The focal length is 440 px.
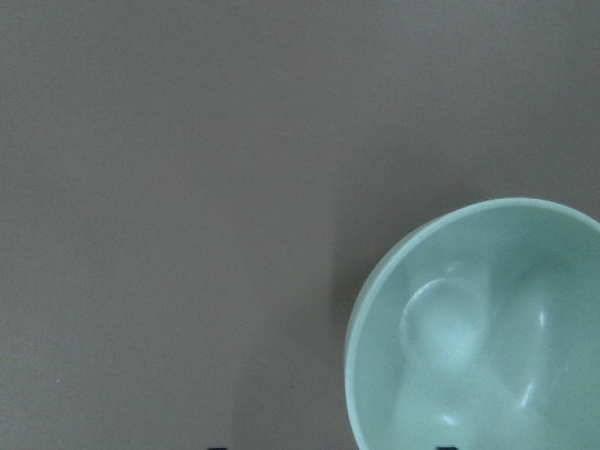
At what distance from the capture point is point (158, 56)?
200mm

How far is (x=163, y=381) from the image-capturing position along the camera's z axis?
210 millimetres

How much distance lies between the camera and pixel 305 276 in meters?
0.216

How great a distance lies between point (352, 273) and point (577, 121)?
14.5 cm

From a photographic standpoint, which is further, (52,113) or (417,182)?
(417,182)

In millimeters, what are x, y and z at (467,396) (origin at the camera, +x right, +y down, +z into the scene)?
(84, 84, 218)

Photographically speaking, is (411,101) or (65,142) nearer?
(65,142)

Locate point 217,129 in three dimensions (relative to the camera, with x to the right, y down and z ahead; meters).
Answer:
(-0.039, -0.046, 0.206)

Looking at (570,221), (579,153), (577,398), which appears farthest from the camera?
(579,153)

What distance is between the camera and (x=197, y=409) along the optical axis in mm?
213

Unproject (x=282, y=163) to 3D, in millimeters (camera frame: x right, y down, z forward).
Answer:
(-9, -31, 211)

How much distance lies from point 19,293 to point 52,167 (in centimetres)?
6.0

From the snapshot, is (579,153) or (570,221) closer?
(570,221)

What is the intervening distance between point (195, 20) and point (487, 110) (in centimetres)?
15.1

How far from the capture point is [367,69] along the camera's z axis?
0.214 m

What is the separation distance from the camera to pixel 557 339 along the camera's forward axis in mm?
212

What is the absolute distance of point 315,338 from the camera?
0.219 meters

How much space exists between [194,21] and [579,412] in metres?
0.258

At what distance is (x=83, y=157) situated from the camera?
19.8cm

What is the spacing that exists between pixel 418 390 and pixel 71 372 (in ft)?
0.544

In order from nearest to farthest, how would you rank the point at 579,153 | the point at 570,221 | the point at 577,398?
the point at 570,221
the point at 577,398
the point at 579,153

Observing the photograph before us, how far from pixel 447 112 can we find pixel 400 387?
0.455 feet

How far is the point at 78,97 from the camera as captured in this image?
196 millimetres
